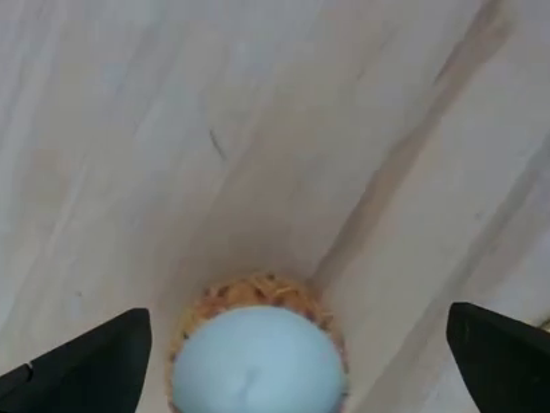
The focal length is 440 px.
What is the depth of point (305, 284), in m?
0.167
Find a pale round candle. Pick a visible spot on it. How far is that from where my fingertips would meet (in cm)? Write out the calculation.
Where the fingertips would meet: at (296, 320), depth ≈ 11.0 cm
Pale round candle: at (257, 369), depth ≈ 14.0 cm
Ahead = object depth - fingertip depth = 14.0 - 11.0 = 3.0 cm
Right of the fingertips ≈ -1.0 cm
Down from the fingertips ≈ 2.1 cm
Straight-line distance = sqrt(ahead^2 + right^2 + down^2) = sqrt(3.0^2 + (-1.0)^2 + 2.1^2) = 3.8 cm
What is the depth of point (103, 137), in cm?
15.1
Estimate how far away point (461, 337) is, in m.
0.101
